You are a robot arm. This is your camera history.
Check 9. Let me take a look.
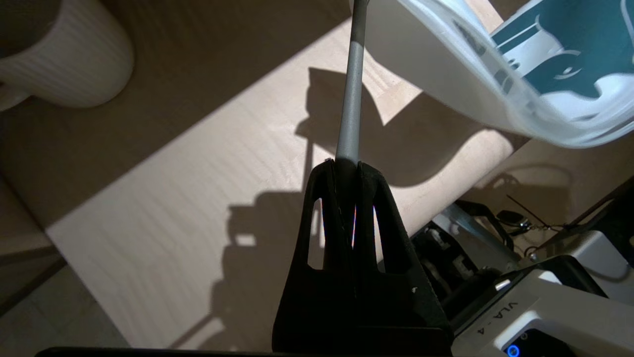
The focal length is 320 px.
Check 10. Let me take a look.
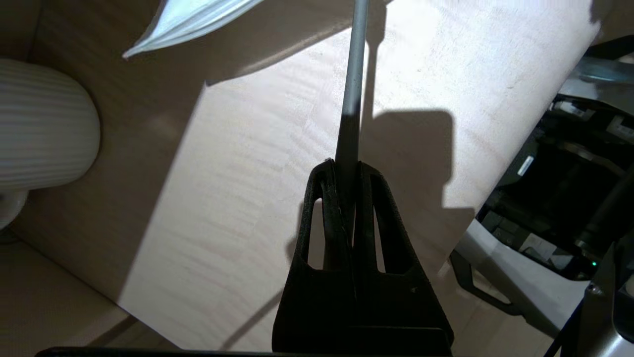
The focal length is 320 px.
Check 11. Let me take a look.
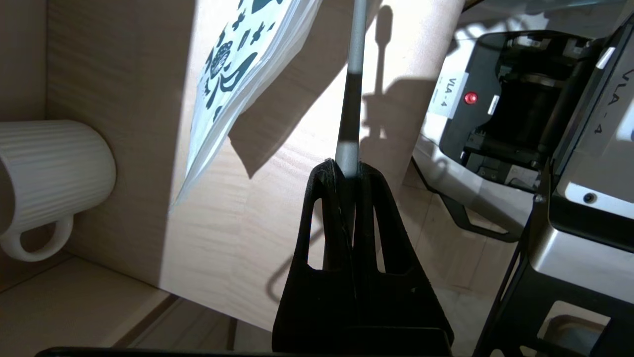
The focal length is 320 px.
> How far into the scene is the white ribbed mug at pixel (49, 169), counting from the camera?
Somewhere near 0.251 m.
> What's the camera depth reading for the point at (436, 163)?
Maybe 0.750 m.
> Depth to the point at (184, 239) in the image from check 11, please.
0.321 m, roughly.
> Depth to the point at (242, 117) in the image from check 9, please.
Somewhere near 0.291 m.
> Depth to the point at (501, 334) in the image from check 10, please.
I'd estimate 0.948 m.
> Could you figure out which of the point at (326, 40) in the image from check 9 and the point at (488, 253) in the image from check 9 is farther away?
the point at (488, 253) in the image from check 9
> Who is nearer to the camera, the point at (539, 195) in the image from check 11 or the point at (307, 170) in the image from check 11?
The point at (307, 170) in the image from check 11, by the look of it.
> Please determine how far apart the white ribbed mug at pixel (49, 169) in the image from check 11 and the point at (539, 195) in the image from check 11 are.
Close to 0.480 m.
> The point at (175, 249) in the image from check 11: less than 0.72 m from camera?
Yes.
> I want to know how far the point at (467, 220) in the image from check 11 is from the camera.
0.784 m from the camera.
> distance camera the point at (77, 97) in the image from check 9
Roughly 0.251 m.
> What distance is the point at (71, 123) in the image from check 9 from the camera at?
The point at (71, 123) in the image from check 9 sits about 0.277 m away.
